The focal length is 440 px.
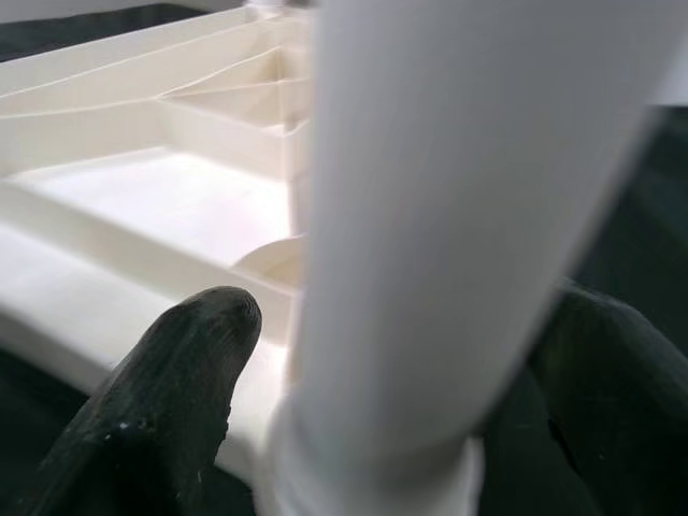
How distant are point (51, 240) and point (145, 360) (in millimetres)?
138

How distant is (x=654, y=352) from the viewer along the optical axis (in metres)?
0.07

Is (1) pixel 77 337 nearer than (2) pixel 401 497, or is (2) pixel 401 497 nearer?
(2) pixel 401 497

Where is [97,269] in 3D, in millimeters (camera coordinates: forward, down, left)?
(161, 7, 91)

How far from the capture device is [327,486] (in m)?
0.08

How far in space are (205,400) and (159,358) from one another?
0.038 ft

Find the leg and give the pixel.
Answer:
(430, 215)

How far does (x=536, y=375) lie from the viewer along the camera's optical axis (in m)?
0.08

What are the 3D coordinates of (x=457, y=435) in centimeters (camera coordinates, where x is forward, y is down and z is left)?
(7.7, 3.3, -2.0)

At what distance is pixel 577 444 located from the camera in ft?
0.23

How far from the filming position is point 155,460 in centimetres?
5.9

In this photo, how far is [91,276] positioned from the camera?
15.7 centimetres

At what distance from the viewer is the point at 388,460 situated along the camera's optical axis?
7.4 cm

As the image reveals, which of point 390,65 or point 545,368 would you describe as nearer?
point 390,65

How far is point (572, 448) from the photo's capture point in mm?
72

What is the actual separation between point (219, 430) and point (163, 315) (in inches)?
0.88

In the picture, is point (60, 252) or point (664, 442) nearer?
point (664, 442)

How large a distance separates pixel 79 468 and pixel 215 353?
2.6 centimetres
